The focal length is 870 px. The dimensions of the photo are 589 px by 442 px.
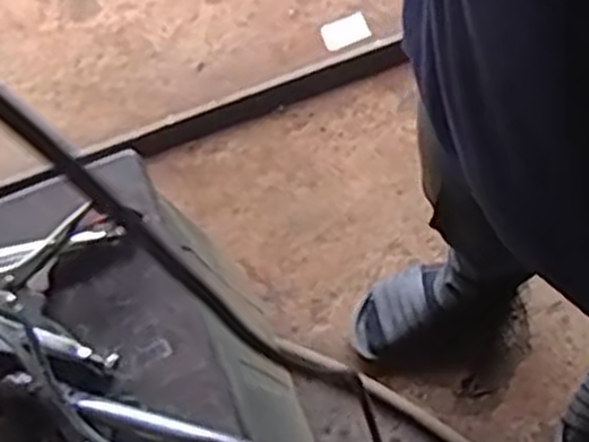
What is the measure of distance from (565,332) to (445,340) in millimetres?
184

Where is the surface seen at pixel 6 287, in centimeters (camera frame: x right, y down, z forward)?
(-22.6, 5.5, 77.4)

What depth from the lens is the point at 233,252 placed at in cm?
136.2

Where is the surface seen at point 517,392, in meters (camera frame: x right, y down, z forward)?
(0.320, 0.249, 1.215)

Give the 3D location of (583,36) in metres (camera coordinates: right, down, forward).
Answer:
(0.101, -0.065, 0.294)

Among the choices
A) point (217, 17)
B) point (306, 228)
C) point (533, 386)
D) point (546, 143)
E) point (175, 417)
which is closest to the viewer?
point (546, 143)

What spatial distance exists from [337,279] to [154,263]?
0.56 m

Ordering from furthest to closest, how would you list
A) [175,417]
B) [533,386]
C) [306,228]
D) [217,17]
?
[217,17] > [306,228] > [533,386] > [175,417]

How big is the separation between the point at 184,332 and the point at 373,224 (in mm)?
596

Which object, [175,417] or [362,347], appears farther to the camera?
[362,347]

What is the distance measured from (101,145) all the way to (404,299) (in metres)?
0.55

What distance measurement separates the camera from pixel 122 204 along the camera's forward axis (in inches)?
31.88

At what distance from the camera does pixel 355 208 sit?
1.34 m

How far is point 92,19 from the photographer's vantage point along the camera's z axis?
1565mm

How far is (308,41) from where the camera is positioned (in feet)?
4.65

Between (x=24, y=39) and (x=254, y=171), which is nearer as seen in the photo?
(x=254, y=171)

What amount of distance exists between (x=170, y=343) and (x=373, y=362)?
1.763 ft

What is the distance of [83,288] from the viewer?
81.2 centimetres

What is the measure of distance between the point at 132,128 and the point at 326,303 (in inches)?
16.62

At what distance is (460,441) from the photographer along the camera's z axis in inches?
48.29

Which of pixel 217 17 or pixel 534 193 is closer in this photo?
pixel 534 193

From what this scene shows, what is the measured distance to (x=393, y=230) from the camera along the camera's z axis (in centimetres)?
132.1

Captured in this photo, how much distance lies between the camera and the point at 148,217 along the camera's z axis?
813mm
